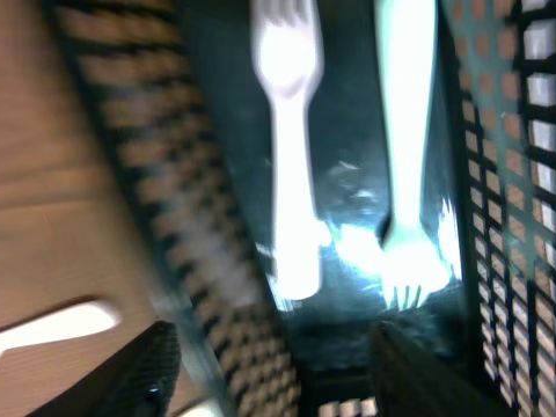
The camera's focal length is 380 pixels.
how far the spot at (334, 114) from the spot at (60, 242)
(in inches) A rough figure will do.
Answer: Looks like 7 in.
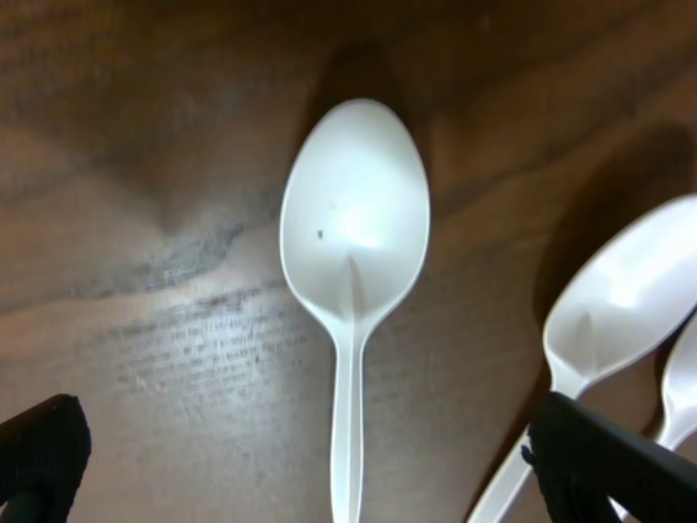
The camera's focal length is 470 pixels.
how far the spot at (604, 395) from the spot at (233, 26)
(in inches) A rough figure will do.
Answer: Looks like 6 in.
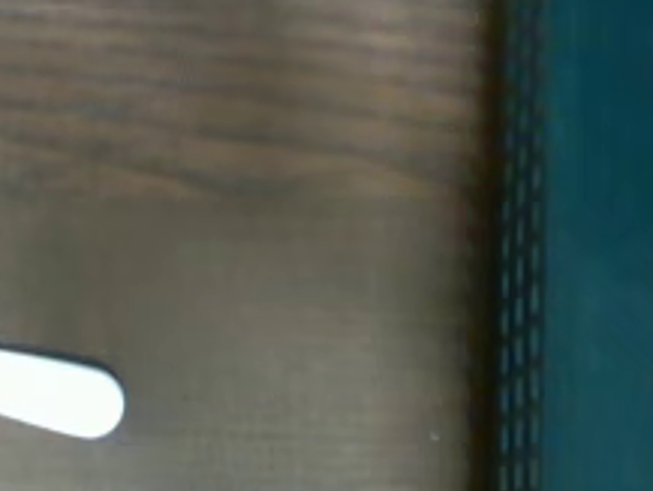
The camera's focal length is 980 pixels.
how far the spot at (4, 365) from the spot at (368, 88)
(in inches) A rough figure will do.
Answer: Looks like 6 in.
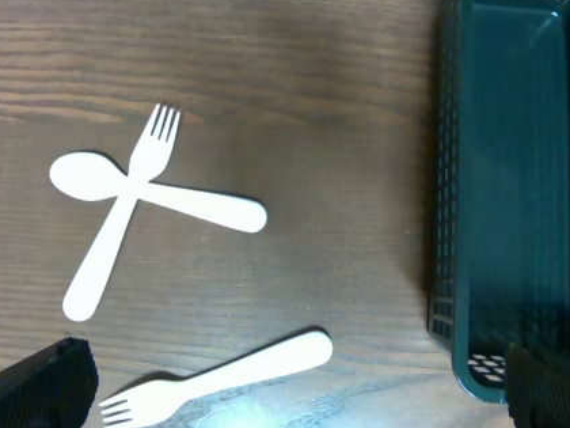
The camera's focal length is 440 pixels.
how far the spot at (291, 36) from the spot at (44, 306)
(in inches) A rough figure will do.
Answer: Looks like 11 in.
